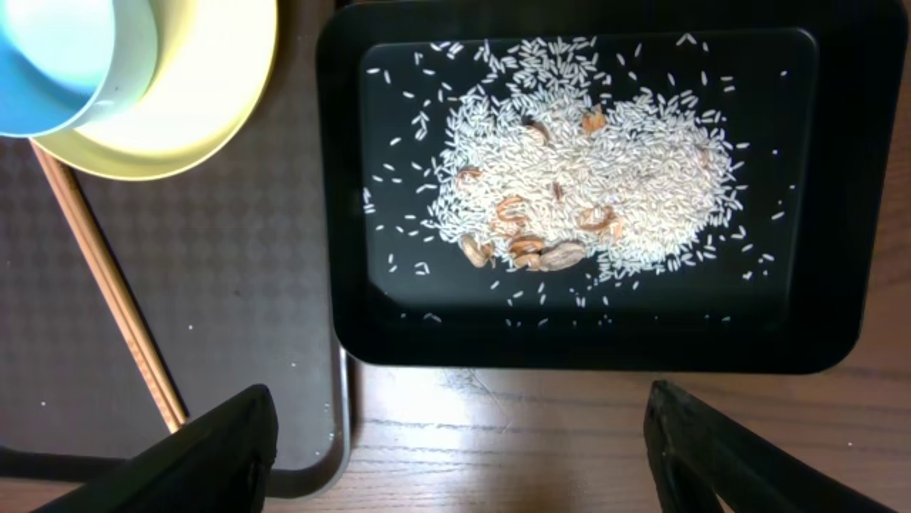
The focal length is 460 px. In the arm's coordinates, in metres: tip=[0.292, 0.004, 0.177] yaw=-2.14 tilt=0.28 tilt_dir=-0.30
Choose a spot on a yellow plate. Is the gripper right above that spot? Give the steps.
Yellow plate: pixel (157, 140)
Spot straight below the gripper: (477, 264)
Gap right in the image ≈ -0.197 m
Gap up in the image ≈ 0.074 m
Image right, in the arm's axes = (cos(yaw), sin(yaw)) = (cos(-2.14), sin(-2.14)) = (-0.539, -0.842)
Image up, in the arm's axes = (-sin(yaw), cos(yaw)) = (0.842, -0.539)
Move = gap right · image right + gap up · image up = -0.197 · (-0.539, -0.842) + 0.074 · (0.842, -0.539) = (0.168, 0.126) m
New position = tip + move = (0.292, 0.004) + (0.168, 0.126) = (0.460, 0.130) m
Length of the move = √(0.168² + 0.126²) = 0.210 m
Lined up (within 0.02 m)? 0.210 ≥ 0.02, so no
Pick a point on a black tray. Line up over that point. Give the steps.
Black tray: pixel (799, 113)
Spot straight below the gripper: (477, 264)
Gap right in the image ≈ 0.173 m
Gap up in the image ≈ 0.086 m
Image right, in the arm's axes = (cos(yaw), sin(yaw)) = (cos(-2.14), sin(-2.14)) = (-0.539, -0.842)
Image up, in the arm's axes = (-sin(yaw), cos(yaw)) = (0.842, -0.539)
Move = gap right · image right + gap up · image up = 0.173 · (-0.539, -0.842) + 0.086 · (0.842, -0.539) = (-0.021, -0.192) m
New position = tip + move = (0.292, 0.004) + (-0.021, -0.192) = (0.271, -0.188) m
Length of the move = √((-0.021)² + (-0.192)²) = 0.193 m
Lined up before the move (within 0.02 m)? 0.193 ≥ 0.02, so no
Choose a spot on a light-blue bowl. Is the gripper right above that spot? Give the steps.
Light-blue bowl: pixel (77, 43)
Spot straight below the gripper: (477, 264)
Gap right in the image ≈ -0.239 m
Gap up in the image ≈ 0.131 m
Image right, in the arm's axes = (cos(yaw), sin(yaw)) = (cos(-2.14), sin(-2.14)) = (-0.539, -0.842)
Image up, in the arm's axes = (-sin(yaw), cos(yaw)) = (0.842, -0.539)
Move = gap right · image right + gap up · image up = -0.239 · (-0.539, -0.842) + 0.131 · (0.842, -0.539) = (0.239, 0.131) m
New position = tip + move = (0.292, 0.004) + (0.239, 0.131) = (0.531, 0.135) m
Length of the move = √(0.239² + 0.131²) = 0.273 m
Lined up (within 0.02 m)? 0.273 ≥ 0.02, so no
